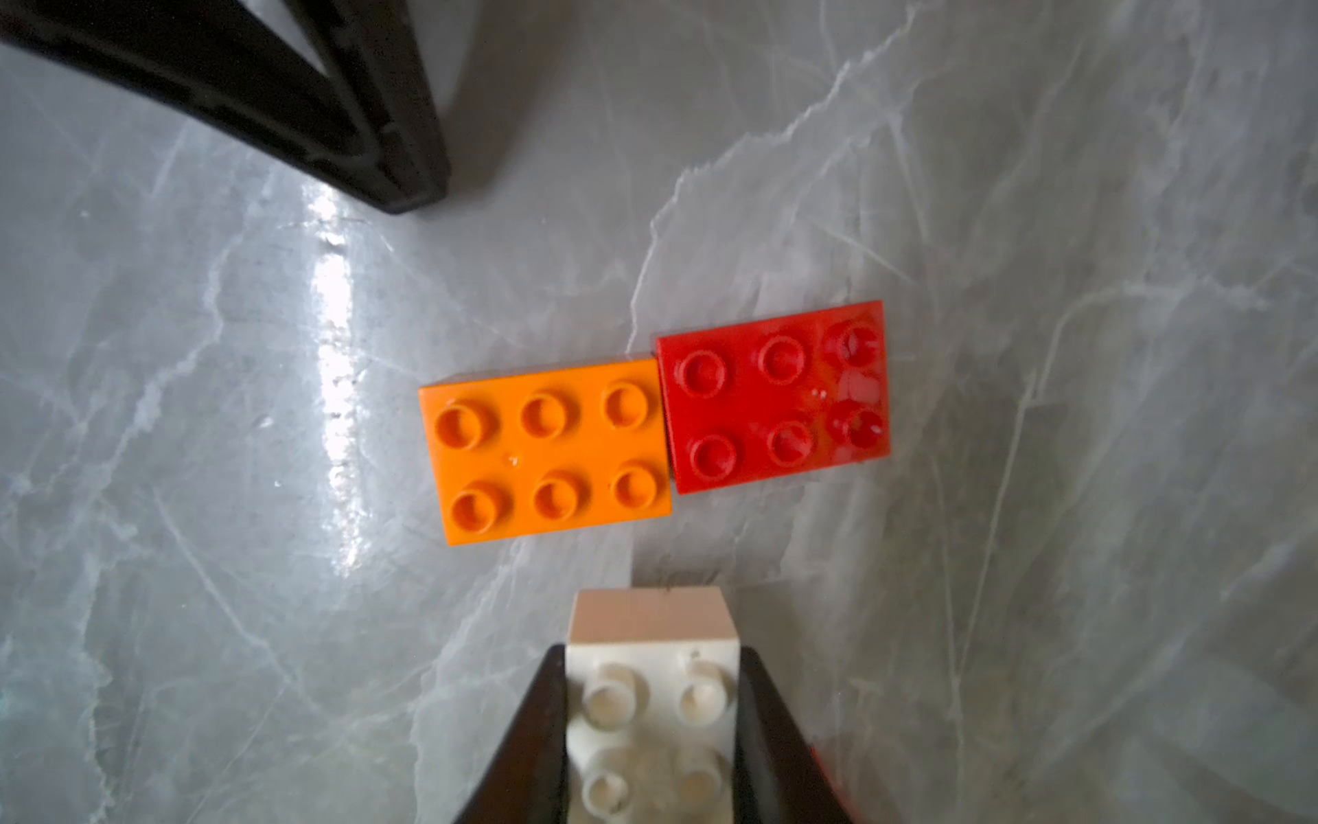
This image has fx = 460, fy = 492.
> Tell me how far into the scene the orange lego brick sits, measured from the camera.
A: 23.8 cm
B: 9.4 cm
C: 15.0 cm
B
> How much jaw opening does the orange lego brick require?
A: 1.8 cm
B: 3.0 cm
B
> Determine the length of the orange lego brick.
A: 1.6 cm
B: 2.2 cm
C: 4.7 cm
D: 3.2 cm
C
